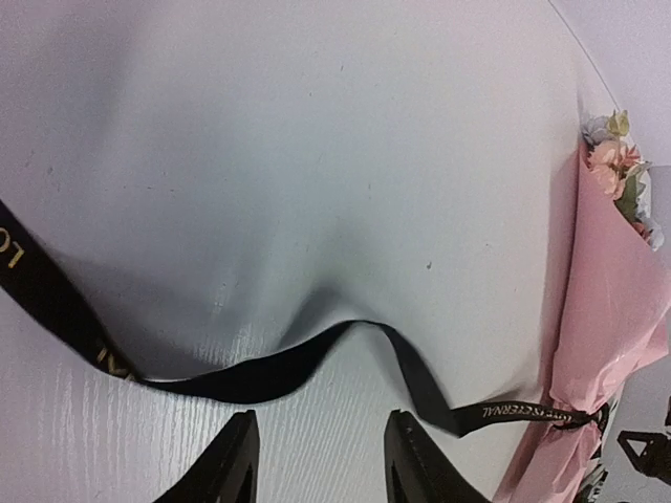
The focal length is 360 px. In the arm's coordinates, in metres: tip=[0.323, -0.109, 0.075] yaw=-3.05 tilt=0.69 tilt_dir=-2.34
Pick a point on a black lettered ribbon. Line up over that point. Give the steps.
Black lettered ribbon: pixel (31, 277)
Where the gripper would land: (244, 357)
Gap right in the picture ≈ -0.092 m
Gap up in the picture ≈ 0.041 m
Picture right, in the arm's axes = (cos(yaw), sin(yaw)) = (cos(-3.05), sin(-3.05)) = (-0.996, -0.091)
Picture up, in the arm's axes = (-sin(yaw), cos(yaw)) = (0.091, -0.996)
Move = gap right × picture right + gap up × picture up = -0.092 × (-0.996, -0.091) + 0.041 × (0.091, -0.996) = (0.095, -0.032) m
Target = tip + move = (0.323, -0.109) + (0.095, -0.032) = (0.418, -0.141) m
Length of the move = √(0.095² + (-0.032)²) = 0.100 m
Lined up before moving (within 0.02 m)? 0.100 ≥ 0.02, so no
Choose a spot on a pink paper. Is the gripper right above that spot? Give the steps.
Pink paper: pixel (619, 293)
Where the gripper would land: (244, 357)
Gap right in the picture ≈ 0.314 m
Gap up in the picture ≈ 0.002 m
Picture right, in the arm's axes = (cos(yaw), sin(yaw)) = (cos(-3.05), sin(-3.05)) = (-0.996, -0.091)
Picture up, in the arm's axes = (-sin(yaw), cos(yaw)) = (0.091, -0.996)
Move = gap right × picture right + gap up × picture up = 0.314 × (-0.996, -0.091) + 0.002 × (0.091, -0.996) = (-0.313, -0.031) m
Target = tip + move = (0.323, -0.109) + (-0.313, -0.031) = (0.010, -0.140) m
Length of the move = √((-0.313)² + (-0.031)²) = 0.315 m
Lined up (within 0.02 m)? 0.315 ≥ 0.02, so no
